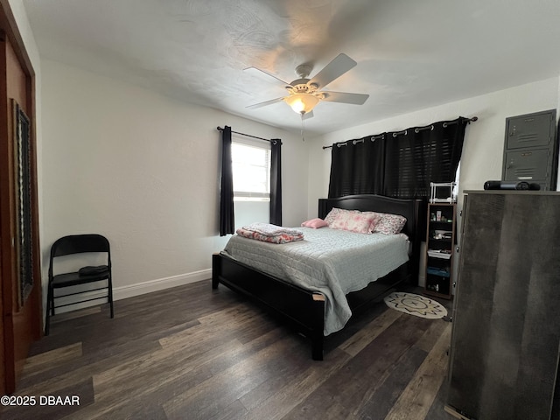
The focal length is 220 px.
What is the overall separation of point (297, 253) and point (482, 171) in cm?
252

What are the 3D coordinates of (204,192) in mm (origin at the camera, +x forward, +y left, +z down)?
(3197, 1085, -257)

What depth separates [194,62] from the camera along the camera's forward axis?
6.80 feet

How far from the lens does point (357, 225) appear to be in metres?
3.22

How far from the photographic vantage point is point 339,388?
1.40 meters

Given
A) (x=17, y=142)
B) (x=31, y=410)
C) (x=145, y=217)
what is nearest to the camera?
(x=31, y=410)

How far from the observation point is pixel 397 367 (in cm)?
158

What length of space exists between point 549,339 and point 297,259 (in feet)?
4.70

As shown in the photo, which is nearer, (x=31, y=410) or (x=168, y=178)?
(x=31, y=410)

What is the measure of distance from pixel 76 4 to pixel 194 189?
196 cm

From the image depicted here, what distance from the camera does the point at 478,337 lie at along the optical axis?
1191mm

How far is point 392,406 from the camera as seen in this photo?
4.19 feet

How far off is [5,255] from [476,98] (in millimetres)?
4520

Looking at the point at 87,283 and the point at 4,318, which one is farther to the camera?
the point at 87,283

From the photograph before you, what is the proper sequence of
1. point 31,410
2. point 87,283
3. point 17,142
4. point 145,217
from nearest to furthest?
point 31,410
point 17,142
point 87,283
point 145,217

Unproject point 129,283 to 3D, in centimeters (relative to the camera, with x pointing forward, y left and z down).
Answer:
(262, 176, 86)

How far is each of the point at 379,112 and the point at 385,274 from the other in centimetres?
230

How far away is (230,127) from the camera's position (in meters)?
3.30

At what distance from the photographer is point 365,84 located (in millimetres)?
2416

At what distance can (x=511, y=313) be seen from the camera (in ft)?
3.62

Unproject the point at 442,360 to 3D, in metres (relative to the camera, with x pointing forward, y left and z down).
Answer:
(1.64, -1.19, 1.11)

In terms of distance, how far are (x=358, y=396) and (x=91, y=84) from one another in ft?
11.7
